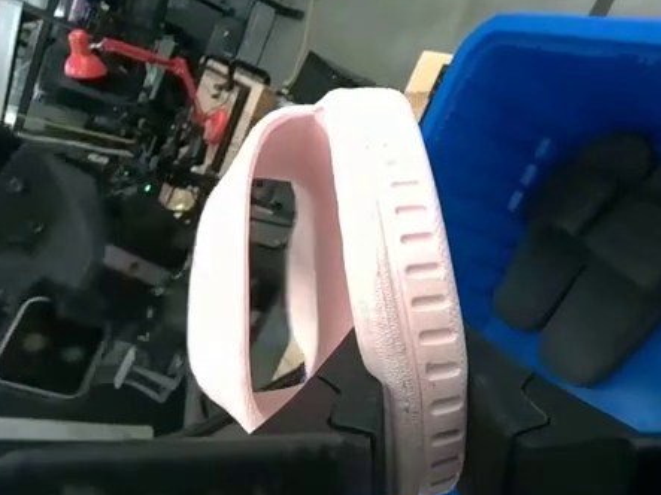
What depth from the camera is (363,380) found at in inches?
2.83

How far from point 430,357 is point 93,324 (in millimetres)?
223

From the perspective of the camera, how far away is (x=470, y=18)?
6.842 ft

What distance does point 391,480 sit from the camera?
81 millimetres

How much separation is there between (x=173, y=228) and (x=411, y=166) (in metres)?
0.209

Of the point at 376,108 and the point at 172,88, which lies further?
the point at 172,88

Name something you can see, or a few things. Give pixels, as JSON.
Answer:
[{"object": "strap", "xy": [235, 282]}, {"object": "held slide", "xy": [345, 267]}]

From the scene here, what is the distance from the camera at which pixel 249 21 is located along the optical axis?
4.517m

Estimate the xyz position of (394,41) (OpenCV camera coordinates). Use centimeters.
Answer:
(35.3, -112.3, 261.5)

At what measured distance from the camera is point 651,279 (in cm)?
38.4

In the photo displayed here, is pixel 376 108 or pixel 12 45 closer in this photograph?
pixel 376 108

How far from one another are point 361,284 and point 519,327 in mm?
492

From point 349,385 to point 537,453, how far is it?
2.7cm

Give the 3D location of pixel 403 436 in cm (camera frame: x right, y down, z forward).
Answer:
(1.2, 3.0, 7.8)

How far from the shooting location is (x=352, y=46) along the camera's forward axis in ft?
9.994

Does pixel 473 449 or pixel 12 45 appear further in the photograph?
pixel 12 45

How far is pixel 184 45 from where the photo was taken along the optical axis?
4.453m

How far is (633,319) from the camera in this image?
0.404m
